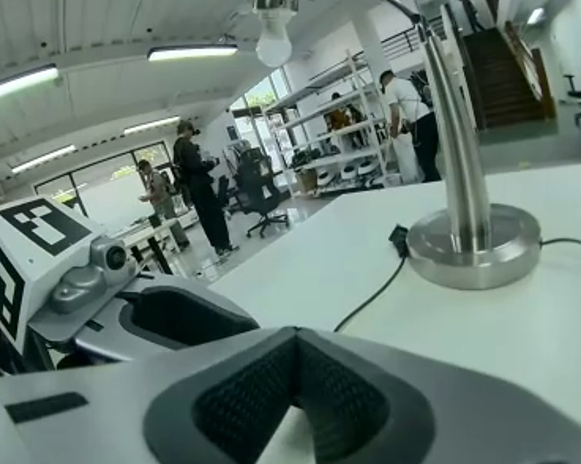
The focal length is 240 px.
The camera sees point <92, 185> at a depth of 4.17 meters.
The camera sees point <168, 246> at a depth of 3.95 meters.
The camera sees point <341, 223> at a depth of 0.47 meters.
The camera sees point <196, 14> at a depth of 2.02 meters.
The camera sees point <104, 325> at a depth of 0.12 meters.
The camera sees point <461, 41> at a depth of 3.04 meters.
